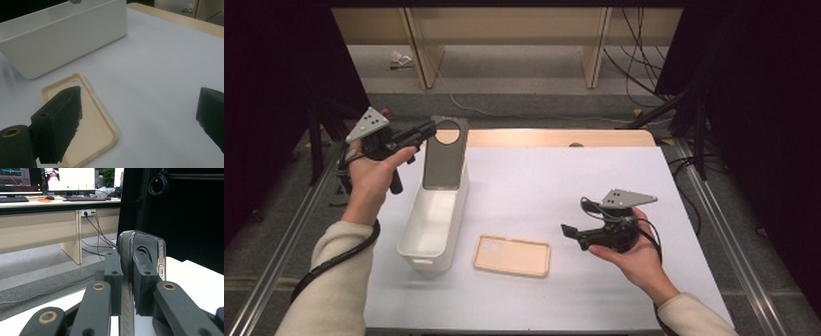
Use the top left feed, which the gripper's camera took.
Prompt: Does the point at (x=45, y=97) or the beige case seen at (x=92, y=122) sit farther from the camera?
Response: the point at (x=45, y=97)

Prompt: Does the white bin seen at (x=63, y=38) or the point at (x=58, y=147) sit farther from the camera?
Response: the white bin seen at (x=63, y=38)

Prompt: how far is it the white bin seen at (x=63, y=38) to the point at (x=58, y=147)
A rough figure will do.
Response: 27 centimeters

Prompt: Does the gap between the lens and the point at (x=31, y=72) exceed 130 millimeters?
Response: yes

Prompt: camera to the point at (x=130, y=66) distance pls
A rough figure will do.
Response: 31 centimeters

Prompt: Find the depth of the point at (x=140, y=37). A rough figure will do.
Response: 38 centimeters

